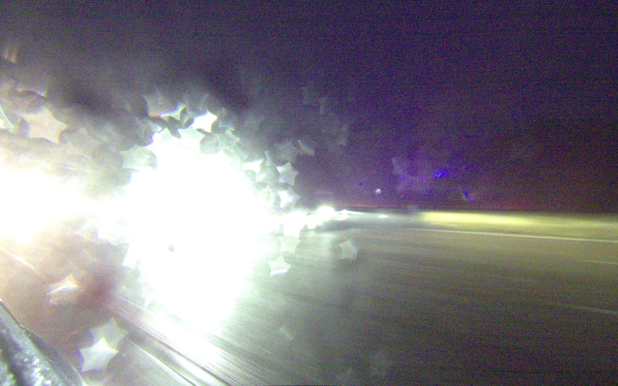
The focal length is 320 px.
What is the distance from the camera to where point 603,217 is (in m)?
10.3

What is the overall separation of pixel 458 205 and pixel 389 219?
12.5 metres

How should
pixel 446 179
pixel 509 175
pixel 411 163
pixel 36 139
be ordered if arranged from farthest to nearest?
pixel 411 163, pixel 446 179, pixel 509 175, pixel 36 139

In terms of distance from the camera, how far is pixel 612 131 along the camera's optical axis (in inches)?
1188

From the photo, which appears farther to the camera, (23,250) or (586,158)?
(586,158)

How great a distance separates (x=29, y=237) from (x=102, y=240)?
4.06 m

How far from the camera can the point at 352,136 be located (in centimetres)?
6711

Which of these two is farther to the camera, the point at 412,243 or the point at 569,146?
the point at 569,146

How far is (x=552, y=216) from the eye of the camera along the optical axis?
1113cm

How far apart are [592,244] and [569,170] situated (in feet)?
96.5

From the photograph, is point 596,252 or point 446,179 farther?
point 446,179

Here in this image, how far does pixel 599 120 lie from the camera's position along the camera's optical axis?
165 feet

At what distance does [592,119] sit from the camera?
50.4 metres

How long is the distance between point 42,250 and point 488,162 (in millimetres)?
25597

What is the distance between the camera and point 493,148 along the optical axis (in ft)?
76.0

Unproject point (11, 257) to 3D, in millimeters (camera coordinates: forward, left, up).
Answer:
(8380, 7635, -1661)

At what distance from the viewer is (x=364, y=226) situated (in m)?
15.1

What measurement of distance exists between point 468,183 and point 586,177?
1657cm

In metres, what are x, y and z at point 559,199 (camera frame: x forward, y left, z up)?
(32.15, -25.56, -0.78)

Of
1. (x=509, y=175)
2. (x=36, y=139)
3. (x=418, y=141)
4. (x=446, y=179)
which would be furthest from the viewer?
(x=418, y=141)

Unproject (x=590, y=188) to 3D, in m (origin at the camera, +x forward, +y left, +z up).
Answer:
(30.67, -27.32, 0.37)

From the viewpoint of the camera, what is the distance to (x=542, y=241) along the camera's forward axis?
9832 millimetres

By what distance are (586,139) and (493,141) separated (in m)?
16.5
